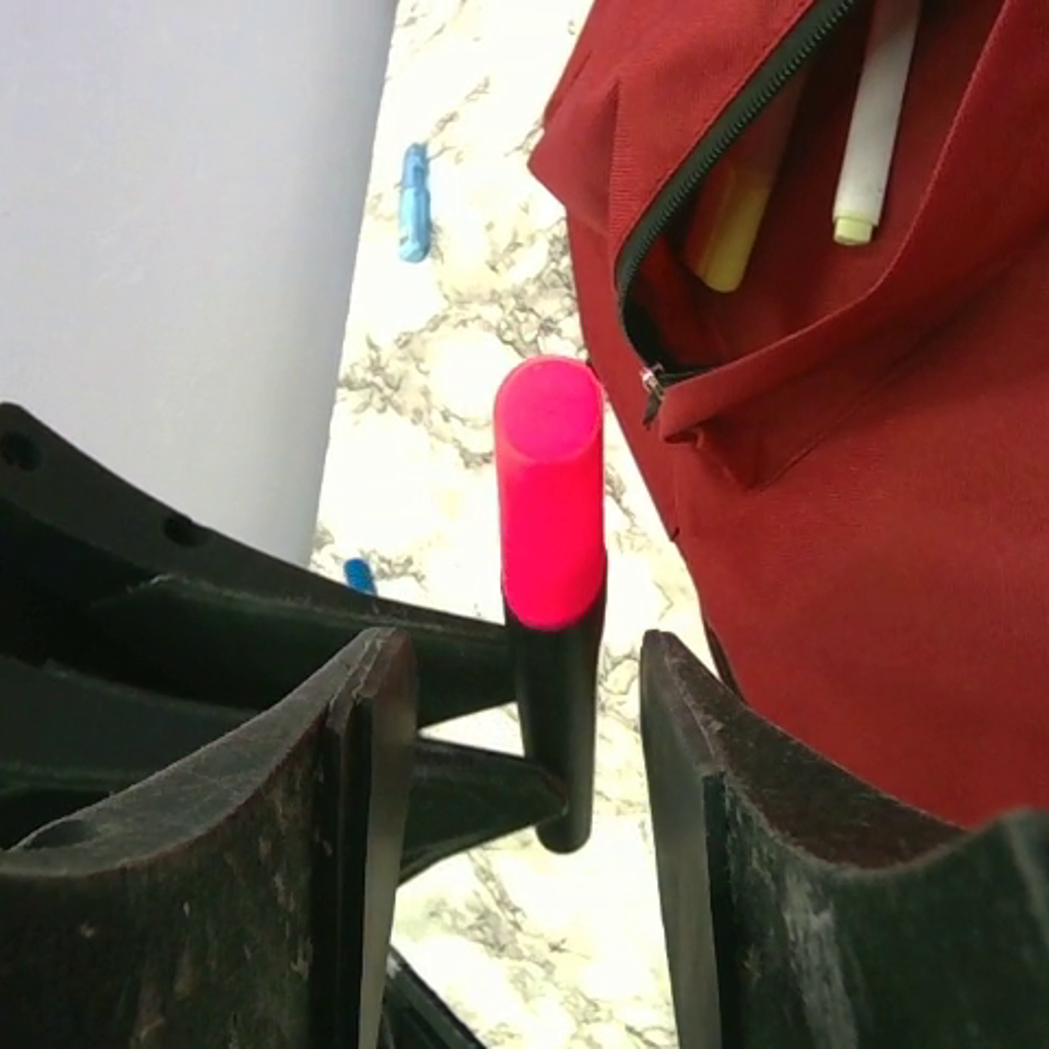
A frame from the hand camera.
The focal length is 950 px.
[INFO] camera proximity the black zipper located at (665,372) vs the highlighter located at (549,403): The highlighter.
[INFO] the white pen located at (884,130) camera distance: 26.2 cm.
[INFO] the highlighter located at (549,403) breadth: 1.5 cm.
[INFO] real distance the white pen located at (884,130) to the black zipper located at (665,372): 9.0 cm.
